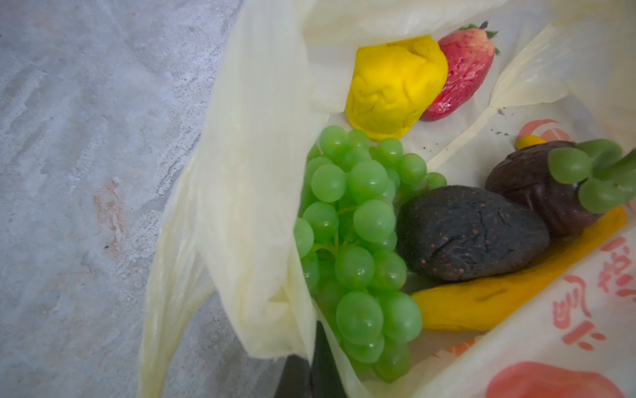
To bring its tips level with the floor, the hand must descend 0.050 m.
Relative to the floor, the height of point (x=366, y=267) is 0.059 m.
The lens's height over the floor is 0.157 m.
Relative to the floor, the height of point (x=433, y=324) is 0.021 m.
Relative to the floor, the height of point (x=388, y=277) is 0.055 m.
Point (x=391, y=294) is 0.052 m above the floor.
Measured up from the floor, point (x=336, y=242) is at 0.047 m.
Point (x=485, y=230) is 0.045 m above the floor.
